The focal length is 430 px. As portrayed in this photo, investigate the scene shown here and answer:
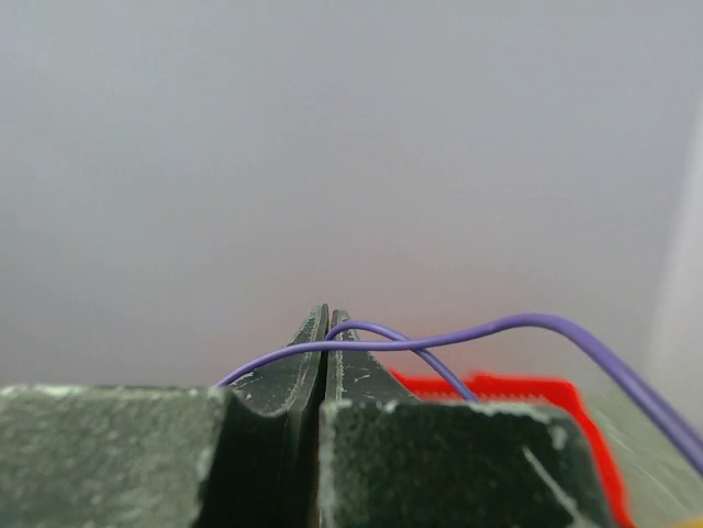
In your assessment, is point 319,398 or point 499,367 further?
point 499,367

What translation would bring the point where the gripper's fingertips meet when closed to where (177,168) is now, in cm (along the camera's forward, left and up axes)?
(42.0, 22.4, 14.8)

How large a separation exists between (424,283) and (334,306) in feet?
0.540

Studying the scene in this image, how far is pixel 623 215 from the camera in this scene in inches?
31.62

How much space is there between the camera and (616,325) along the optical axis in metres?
0.905

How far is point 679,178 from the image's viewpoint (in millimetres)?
795

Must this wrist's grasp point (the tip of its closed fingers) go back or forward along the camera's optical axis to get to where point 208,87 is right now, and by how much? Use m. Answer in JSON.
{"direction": "forward", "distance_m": 0.391}

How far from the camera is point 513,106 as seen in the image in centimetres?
66.7

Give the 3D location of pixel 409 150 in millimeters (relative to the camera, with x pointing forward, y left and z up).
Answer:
(654, -90, 177)

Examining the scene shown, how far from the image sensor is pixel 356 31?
1.848ft

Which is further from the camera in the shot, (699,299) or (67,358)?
(699,299)

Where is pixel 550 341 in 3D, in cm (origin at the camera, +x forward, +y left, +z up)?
(88.8, -41.7, -15.5)

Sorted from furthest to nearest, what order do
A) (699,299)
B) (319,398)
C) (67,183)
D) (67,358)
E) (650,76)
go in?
(699,299), (650,76), (67,358), (67,183), (319,398)

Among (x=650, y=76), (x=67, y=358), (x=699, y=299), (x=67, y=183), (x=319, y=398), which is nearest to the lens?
(x=319, y=398)

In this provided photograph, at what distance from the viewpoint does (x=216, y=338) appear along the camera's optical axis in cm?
68.2

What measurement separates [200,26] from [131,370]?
1.617 feet

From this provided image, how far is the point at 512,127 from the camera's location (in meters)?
0.681

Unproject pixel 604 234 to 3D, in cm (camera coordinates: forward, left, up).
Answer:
(81.1, -48.4, 6.1)

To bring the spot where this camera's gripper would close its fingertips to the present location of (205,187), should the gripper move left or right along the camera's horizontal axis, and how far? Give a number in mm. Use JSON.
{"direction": "left", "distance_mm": 193}

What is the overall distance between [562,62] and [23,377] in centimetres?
92.4

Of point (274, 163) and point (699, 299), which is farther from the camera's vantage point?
point (699, 299)

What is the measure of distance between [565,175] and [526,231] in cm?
11.4

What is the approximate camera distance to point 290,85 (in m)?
0.568

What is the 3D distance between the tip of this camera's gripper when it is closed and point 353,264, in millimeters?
558

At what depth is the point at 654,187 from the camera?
793 mm

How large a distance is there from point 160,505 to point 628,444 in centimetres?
106.6

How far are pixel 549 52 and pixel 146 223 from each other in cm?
64.3
